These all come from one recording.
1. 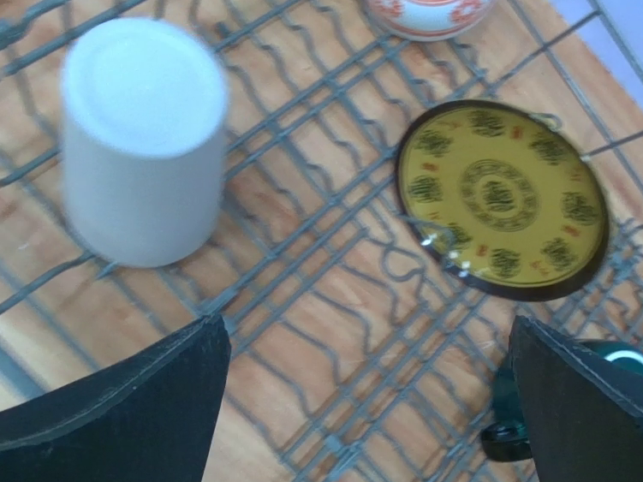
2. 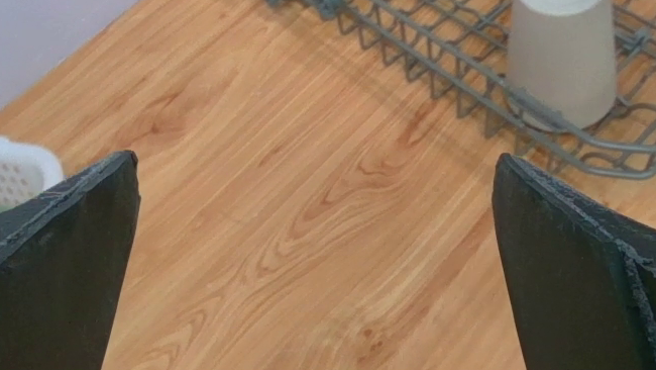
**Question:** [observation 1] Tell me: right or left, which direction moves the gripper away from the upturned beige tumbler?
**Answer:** Right.

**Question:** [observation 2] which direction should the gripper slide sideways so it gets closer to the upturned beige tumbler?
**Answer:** Right.

